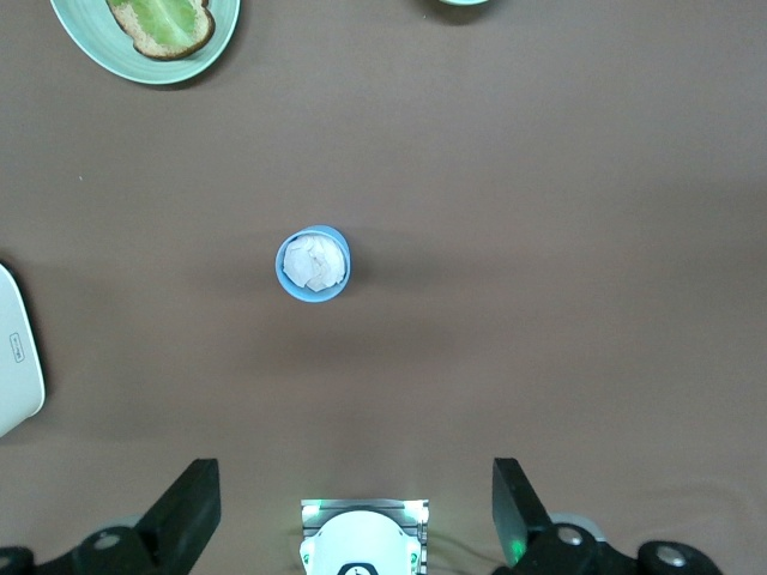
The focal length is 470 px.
Looking through the camera, the paper-filled cup @ x=315, y=265 is about 20.5 in away.
For alignment with the paper-filled cup @ x=315, y=265, the direction of travel is left.
